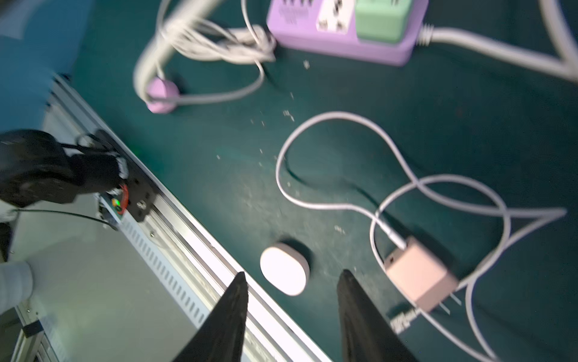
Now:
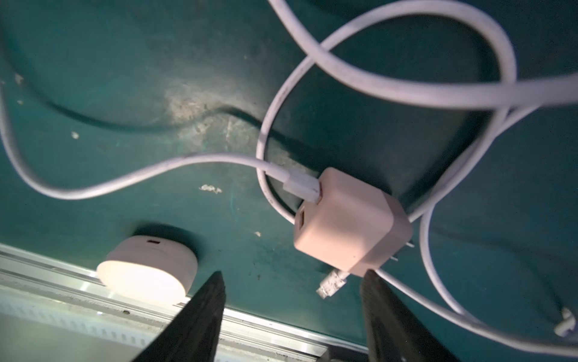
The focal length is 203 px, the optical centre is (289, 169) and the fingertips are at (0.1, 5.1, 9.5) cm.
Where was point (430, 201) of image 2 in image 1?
[472, 275]
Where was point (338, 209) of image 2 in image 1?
[413, 258]
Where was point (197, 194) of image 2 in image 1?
[330, 230]
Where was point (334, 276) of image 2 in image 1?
[402, 315]
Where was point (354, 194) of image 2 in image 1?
[424, 251]
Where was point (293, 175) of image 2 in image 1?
[392, 231]
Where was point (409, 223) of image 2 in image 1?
[457, 285]
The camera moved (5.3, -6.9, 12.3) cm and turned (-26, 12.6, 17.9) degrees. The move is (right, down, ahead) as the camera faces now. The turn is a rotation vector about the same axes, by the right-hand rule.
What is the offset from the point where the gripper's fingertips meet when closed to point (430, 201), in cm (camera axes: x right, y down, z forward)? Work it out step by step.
In image 1: (472, 275)
Lens distortion: small, but non-square pixels can throw off triangulation
Estimated depth ≈ 10.8 cm
Right of the camera = (x - centre x) * depth / focal length = (430 - 289) * 10.8 / 203 = 7.5 cm
Down from the camera = (y - centre y) * depth / focal length = (201 - 169) * 10.8 / 203 = 1.7 cm
From the fingertips = (right, down, depth) - fingertips = (7.5, 1.7, 10.8) - (0.1, 5.1, 9.5) = (7.4, -3.4, 1.3) cm
Between the fingers? no
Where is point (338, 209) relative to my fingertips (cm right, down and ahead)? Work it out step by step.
In image 1: (413, 258)
Lens distortion: small, but non-square pixels can throw off triangulation
Estimated depth ≈ 8.8 cm
Right of the camera = (x - centre x) * depth / focal length = (338 - 289) * 8.8 / 203 = 2.1 cm
Down from the camera = (y - centre y) * depth / focal length = (209 - 169) * 8.8 / 203 = 1.7 cm
From the fingertips = (right, down, depth) - fingertips = (2.1, 1.7, 8.8) - (0.1, 5.1, 9.5) = (2.0, -3.4, -0.7) cm
Between the fingers? no
